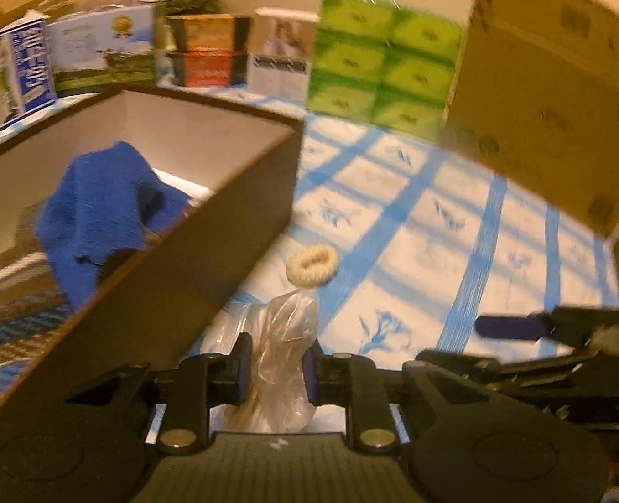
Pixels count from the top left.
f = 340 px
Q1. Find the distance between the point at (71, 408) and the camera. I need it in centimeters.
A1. About 5.7 cm.

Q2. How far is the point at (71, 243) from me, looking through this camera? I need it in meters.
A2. About 0.219 m.

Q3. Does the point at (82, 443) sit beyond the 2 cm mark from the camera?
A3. Yes.

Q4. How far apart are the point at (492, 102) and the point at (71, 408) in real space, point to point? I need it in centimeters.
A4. About 66.1 cm.

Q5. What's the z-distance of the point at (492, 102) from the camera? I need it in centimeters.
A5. About 50.2 cm.

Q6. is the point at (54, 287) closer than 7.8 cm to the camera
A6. No.

